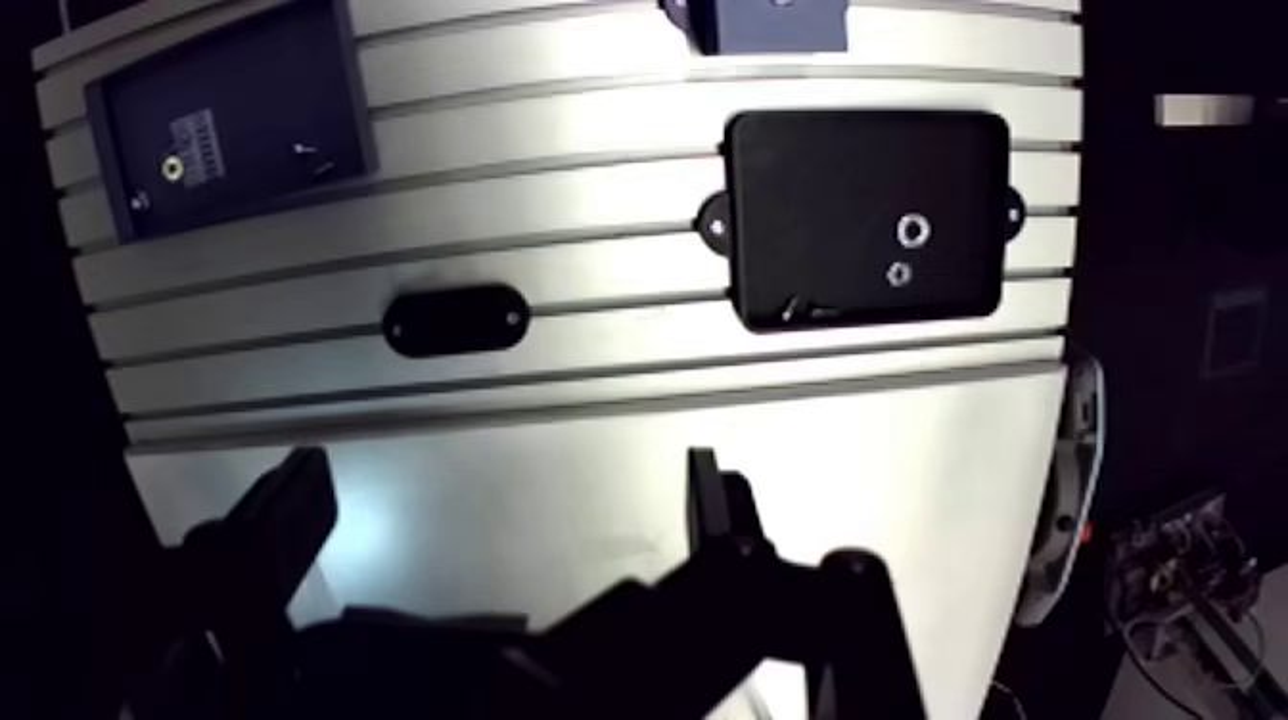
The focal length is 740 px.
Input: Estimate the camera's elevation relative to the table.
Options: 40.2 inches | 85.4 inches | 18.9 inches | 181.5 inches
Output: 18.9 inches
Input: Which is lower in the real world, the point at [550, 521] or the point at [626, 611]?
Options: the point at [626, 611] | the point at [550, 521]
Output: the point at [550, 521]
